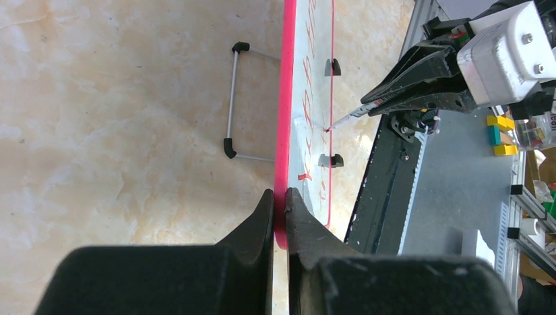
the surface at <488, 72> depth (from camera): 17.2 cm
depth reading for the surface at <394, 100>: 30.0 cm
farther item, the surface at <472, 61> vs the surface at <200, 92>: the surface at <200, 92>
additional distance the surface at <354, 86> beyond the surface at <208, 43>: 13.8 cm
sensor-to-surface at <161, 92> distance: 33.0 cm
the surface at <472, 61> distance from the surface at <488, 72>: 1.1 cm
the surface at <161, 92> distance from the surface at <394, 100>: 25.5 cm
